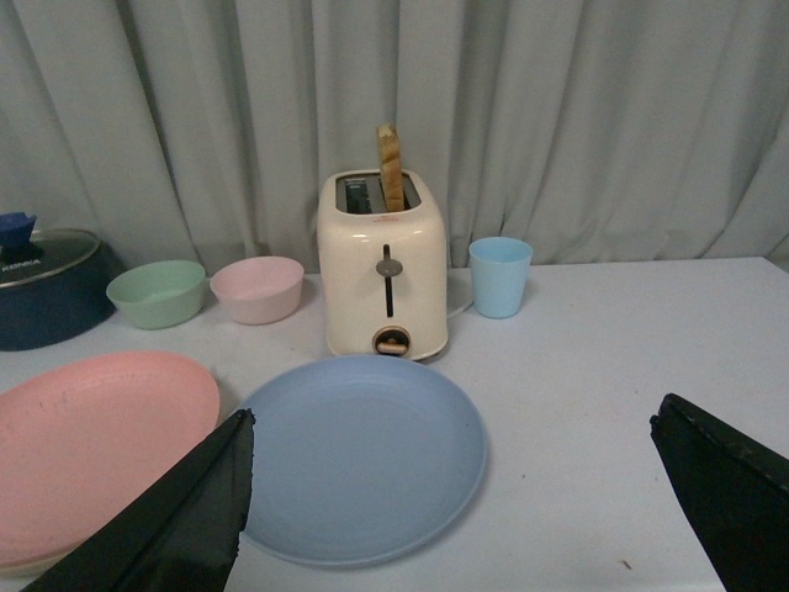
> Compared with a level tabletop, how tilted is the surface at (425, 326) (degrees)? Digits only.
87
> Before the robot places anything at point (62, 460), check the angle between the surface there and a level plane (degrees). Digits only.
1
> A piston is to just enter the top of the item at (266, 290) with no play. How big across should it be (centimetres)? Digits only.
10
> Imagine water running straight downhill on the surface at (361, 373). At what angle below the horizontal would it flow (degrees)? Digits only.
49
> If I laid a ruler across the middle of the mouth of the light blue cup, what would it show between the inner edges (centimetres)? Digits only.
7
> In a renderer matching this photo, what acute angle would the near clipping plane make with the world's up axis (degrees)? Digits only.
30
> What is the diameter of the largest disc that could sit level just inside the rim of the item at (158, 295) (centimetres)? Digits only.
10
